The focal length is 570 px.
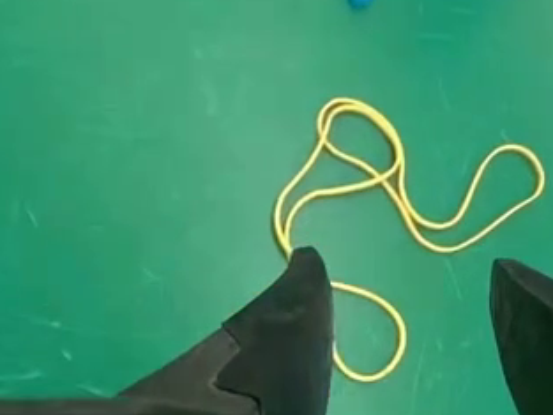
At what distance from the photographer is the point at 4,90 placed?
0.239m

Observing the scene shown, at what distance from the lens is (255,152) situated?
0.251 metres

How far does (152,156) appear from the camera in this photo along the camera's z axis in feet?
0.793

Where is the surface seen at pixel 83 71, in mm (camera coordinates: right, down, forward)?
(-78, -56, 248)

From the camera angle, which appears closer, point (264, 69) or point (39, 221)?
point (39, 221)

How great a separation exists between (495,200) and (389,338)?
0.088m

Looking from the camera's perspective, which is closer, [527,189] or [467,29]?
[527,189]

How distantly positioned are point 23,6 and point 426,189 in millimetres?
190

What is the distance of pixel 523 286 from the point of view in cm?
8.7

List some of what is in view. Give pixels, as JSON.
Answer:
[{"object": "looped yellow rubber band", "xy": [403, 205]}]

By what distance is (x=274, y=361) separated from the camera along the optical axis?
0.067 meters

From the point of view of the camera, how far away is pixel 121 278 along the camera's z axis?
0.224m

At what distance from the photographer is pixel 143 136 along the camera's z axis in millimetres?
244

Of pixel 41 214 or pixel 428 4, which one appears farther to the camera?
pixel 428 4

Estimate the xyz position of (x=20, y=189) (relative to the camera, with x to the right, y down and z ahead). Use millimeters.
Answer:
(-93, -7, 228)

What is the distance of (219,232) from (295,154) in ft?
0.159

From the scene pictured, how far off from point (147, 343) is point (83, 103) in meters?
0.100

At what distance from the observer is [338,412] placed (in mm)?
222
